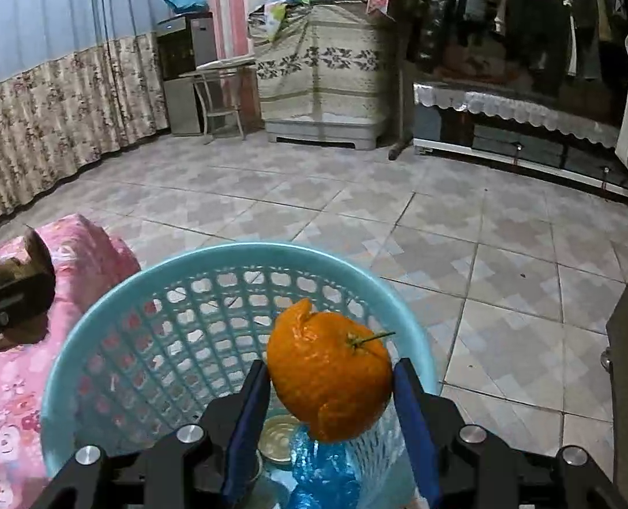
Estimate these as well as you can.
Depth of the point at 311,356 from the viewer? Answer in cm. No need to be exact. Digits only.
11
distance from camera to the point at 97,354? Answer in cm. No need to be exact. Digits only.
22
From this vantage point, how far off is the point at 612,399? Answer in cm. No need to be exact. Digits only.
57
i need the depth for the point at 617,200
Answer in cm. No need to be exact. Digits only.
140
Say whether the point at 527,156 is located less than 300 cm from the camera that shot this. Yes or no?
yes
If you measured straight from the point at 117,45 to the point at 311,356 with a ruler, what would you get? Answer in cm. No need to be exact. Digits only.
306
